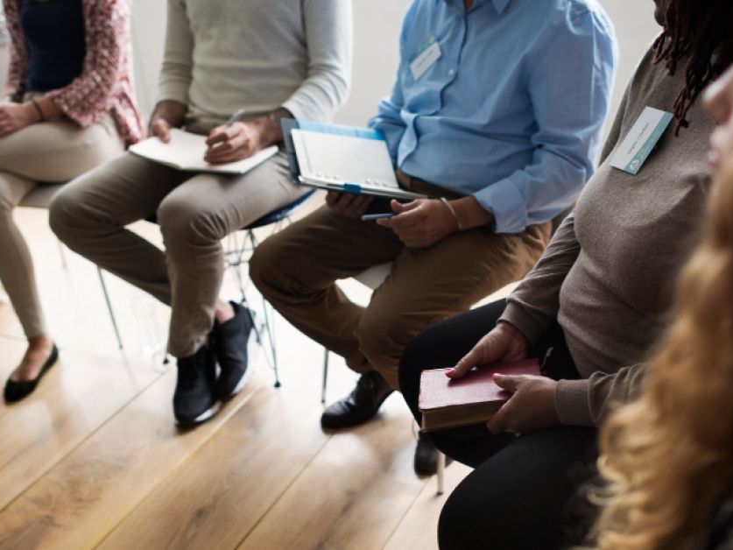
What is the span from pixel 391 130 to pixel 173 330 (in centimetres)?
74

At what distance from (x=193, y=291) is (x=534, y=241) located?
82cm

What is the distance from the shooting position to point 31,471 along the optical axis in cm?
172

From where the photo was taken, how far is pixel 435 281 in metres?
1.43

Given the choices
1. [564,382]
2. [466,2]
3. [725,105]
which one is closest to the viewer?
[725,105]

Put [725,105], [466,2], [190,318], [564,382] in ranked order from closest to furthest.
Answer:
[725,105] → [564,382] → [466,2] → [190,318]

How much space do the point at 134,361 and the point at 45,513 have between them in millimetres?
604

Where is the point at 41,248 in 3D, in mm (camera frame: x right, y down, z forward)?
(-1274, -105, 2815)

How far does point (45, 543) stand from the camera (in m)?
1.53

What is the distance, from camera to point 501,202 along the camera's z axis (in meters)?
1.42

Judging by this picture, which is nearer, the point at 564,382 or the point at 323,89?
the point at 564,382

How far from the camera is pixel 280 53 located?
74.3 inches

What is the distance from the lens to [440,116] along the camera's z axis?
5.12 ft

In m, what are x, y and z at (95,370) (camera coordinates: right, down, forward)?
(-0.79, 0.28, 2.10)

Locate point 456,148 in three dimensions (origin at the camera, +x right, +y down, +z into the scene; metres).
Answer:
(0.19, -0.26, 1.52)

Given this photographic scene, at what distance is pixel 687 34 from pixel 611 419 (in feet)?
2.06

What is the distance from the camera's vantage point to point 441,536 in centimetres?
101

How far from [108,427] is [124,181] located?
0.64 m

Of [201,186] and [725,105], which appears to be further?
[201,186]

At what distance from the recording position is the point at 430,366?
4.16ft

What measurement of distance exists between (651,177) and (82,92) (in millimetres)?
1508

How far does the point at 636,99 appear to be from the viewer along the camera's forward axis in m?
1.17

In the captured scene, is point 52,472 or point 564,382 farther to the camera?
point 52,472
